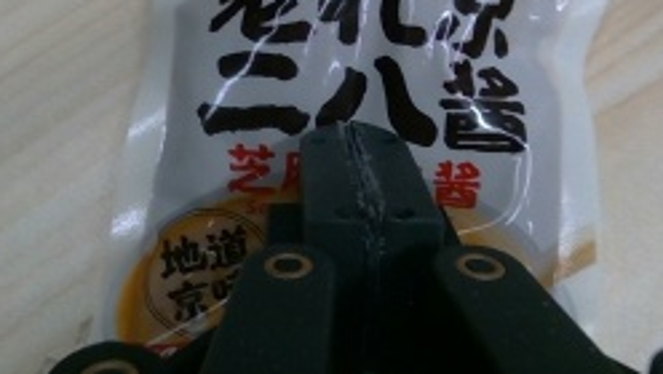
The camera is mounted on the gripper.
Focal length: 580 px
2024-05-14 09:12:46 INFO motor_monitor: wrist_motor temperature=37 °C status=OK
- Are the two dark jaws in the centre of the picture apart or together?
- The two jaws are together.
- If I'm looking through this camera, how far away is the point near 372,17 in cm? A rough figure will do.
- ~9 centimeters.
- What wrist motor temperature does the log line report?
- The log line reports a wrist motor temperature of 37 °C.
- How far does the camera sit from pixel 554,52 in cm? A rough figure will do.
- ~10 centimeters.
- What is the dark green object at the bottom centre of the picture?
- A gripper
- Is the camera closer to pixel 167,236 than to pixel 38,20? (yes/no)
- Yes.
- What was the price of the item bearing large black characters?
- The photo cannot show this.
